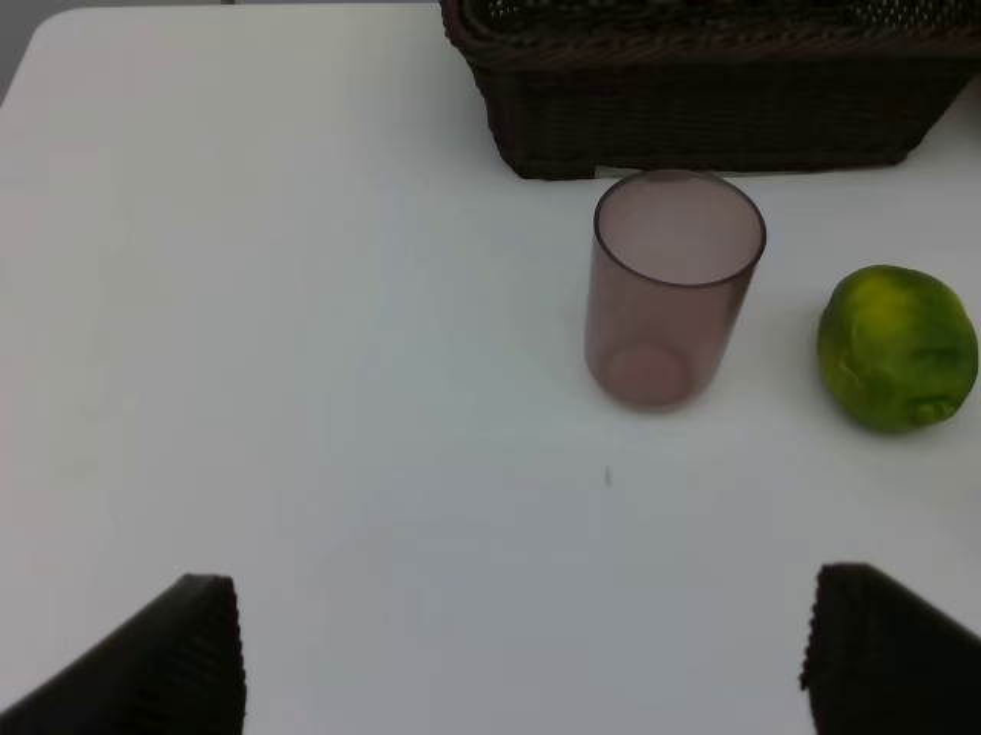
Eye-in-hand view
**Moving leftward in the image from the mauve cup, is the gripper heading away from or toward the green fruit at <897, 340>?
A. away from
B. toward**
A

**Suppose the green fruit at <897, 340> stays put and the mauve cup gets nudged toward it. Seen from the camera, does the mauve cup slide right or left?
A. right
B. left**
A

**To slip past the dark basket at <716, 84> without contact, should the gripper travel along the right or left part of the frame?
A. left
B. right**
A

